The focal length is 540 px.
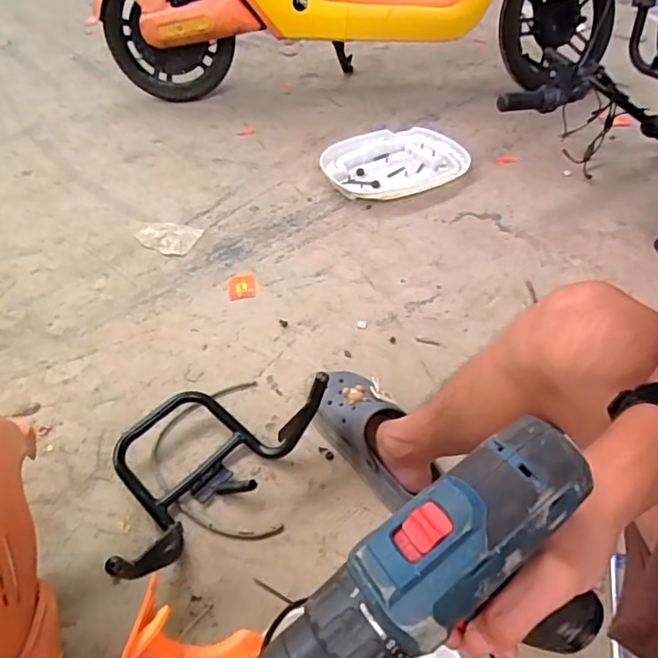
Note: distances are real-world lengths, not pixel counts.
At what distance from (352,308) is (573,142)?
0.820m

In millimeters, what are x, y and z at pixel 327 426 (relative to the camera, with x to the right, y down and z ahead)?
(-2, 144, 807)

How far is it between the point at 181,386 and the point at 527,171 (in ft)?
3.196

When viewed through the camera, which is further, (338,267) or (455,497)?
(338,267)

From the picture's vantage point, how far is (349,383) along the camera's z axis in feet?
2.731

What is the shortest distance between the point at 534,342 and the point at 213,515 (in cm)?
51.1

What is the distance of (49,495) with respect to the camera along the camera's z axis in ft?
2.541

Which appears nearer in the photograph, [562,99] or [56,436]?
[56,436]

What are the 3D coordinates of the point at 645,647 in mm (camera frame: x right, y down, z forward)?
(224, 226, 386)

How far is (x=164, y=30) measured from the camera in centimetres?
146.5

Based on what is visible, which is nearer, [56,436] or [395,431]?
[395,431]

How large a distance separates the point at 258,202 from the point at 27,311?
54.2 centimetres

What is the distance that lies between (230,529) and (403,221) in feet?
2.487

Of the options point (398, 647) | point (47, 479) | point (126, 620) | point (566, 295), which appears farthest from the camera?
point (47, 479)

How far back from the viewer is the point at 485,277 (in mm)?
1071

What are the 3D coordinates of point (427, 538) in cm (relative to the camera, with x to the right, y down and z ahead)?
(4.1, 8.7, 22.6)

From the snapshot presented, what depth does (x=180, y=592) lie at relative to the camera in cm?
67.8

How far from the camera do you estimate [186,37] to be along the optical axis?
1478mm

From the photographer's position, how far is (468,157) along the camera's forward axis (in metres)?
1.348

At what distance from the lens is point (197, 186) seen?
1317 millimetres

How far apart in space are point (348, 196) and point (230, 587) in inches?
34.59

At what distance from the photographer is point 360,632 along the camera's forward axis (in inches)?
8.74

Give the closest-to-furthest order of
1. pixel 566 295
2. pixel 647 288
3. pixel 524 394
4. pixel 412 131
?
pixel 566 295
pixel 524 394
pixel 647 288
pixel 412 131
